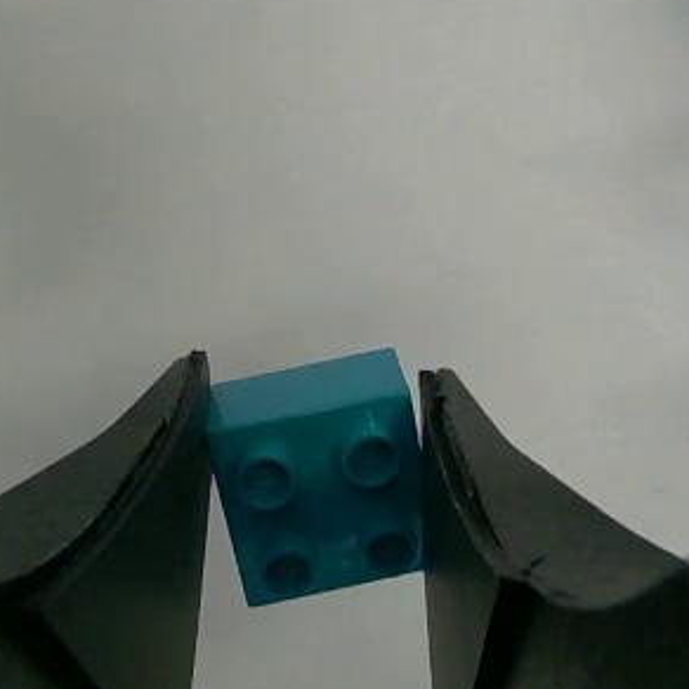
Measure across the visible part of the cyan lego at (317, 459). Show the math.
Real size ≈ 3.5 cm
Endpoints: (298, 369), (345, 586)
Size in pixels = √((345 - 298)² + (586 - 369)²) = 222 px
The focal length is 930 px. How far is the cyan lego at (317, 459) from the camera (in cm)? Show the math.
Depth = focal length · real size / size in pixels = 930 · 3.5 / 222 = 14.7 cm
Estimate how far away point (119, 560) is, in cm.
8.3
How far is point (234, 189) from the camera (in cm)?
40.5
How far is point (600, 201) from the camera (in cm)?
49.3
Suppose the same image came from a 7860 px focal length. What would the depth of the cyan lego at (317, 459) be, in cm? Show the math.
Depth = focal length · real size / size in pixels = 7860 · 3.5 / 222 = 123.9 cm
